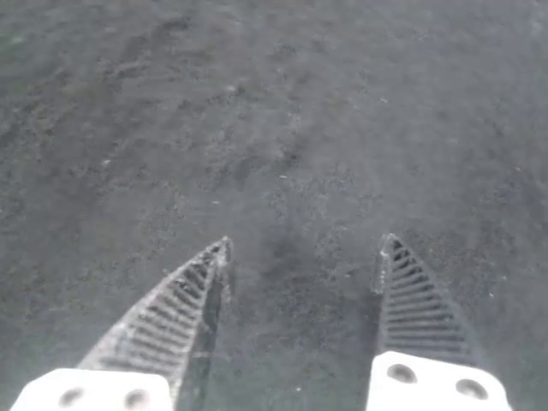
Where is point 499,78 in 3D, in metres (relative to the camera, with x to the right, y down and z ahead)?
(0.090, -0.048, 0.153)

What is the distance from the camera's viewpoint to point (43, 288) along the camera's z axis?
0.139 metres

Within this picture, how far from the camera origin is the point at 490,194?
0.499 feet

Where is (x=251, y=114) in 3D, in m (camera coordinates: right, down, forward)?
(-0.007, -0.032, 0.145)

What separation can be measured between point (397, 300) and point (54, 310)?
0.384 feet

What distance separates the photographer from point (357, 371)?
5.79 inches

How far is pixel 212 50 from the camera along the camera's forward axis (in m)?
0.144

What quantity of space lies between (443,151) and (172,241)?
0.109 m

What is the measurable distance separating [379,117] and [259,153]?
0.048 metres

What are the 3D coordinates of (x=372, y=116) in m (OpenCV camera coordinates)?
(0.040, -0.032, 0.149)

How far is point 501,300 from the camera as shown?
15.2cm

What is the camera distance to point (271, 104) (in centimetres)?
14.6

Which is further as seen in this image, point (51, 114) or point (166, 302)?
point (51, 114)

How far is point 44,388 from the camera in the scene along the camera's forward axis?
0.236 ft

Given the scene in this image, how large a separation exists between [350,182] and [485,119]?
0.059 meters

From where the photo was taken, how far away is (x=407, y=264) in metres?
0.113

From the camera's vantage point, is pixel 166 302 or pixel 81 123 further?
pixel 81 123

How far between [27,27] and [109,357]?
0.122m

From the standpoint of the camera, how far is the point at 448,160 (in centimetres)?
15.1

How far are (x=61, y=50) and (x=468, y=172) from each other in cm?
15.8
